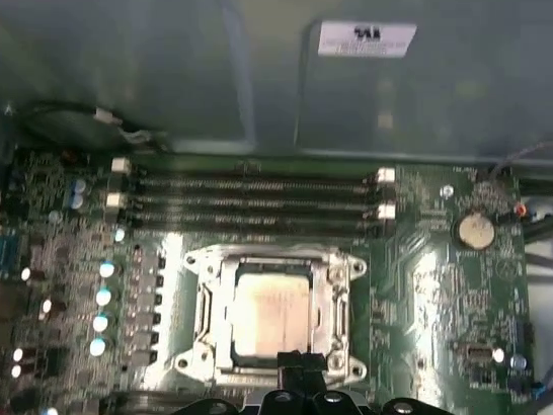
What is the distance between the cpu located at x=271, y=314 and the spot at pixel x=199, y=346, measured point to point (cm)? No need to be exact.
4 centimetres.

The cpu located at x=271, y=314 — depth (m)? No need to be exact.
0.22 metres.

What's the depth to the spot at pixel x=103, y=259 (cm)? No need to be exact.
23 centimetres.

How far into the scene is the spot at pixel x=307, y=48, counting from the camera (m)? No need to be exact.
0.14 metres.

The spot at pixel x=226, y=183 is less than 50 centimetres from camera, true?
Yes.

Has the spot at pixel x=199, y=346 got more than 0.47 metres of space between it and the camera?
No.

